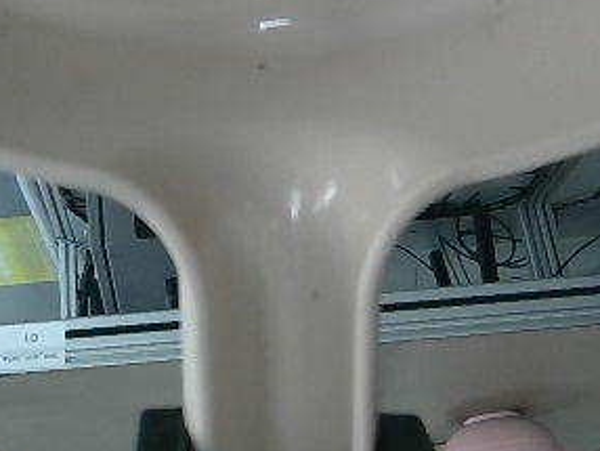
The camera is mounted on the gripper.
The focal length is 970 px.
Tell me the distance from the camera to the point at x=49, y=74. 6.6 inches
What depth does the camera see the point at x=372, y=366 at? 5.7 inches
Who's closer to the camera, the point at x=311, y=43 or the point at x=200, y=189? the point at x=200, y=189
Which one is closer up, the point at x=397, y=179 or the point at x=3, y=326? the point at x=397, y=179
